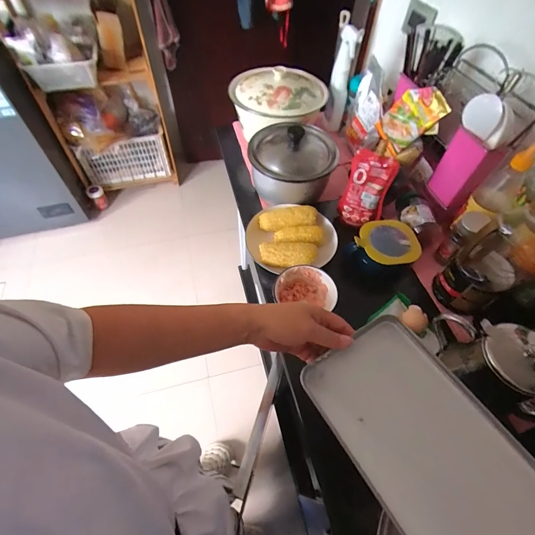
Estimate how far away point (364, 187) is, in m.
0.650
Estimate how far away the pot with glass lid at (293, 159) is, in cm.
73.3
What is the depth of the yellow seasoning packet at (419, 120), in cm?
69.9
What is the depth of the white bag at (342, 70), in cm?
87.1
